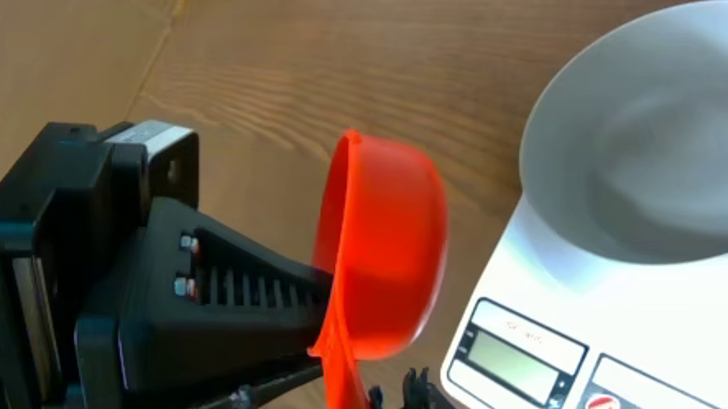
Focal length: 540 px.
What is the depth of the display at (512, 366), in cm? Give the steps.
True span ≈ 4.7 cm
Opposite edges: (474, 345), (550, 387)
Span in pixels = sqrt((550 - 474)^2 + (387 - 345)^2) = 87 px
Distance from the camera = focal length * true span / span in pixels = 540 * 4.7 / 87 = 29.2 cm
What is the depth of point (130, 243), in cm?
14.5
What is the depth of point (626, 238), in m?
0.250
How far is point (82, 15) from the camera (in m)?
0.784
